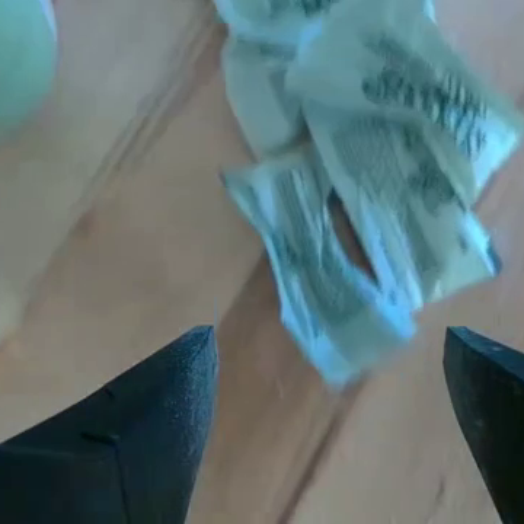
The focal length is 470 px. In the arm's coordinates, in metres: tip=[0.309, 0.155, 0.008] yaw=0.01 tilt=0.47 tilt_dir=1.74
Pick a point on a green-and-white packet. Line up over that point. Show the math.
Green-and-white packet: pixel (347, 325)
Spot straight below the gripper: (335, 342)
Gap right in the picture ≈ 0.003 m
Gap up in the picture ≈ 0.004 m
Picture right, in the arm's axes = (cos(yaw), sin(yaw)) = (cos(0.01), sin(0.01)) = (1.000, 0.010)
Picture up, in the arm's axes = (-sin(yaw), cos(yaw)) = (-0.010, 1.000)
Move = gap right * picture right + gap up * picture up = 0.003 * (1.000, 0.010) + 0.004 * (-0.010, 1.000) = (0.003, 0.004) m
Goal = tip + move = (0.309, 0.155) + (0.003, 0.004) = (0.312, 0.159) m
Length of the move = sqrt(0.003^2 + 0.004^2) = 0.005 m
Lined up to begin with (within 0.02 m)? 0.005 < 0.02, so yes
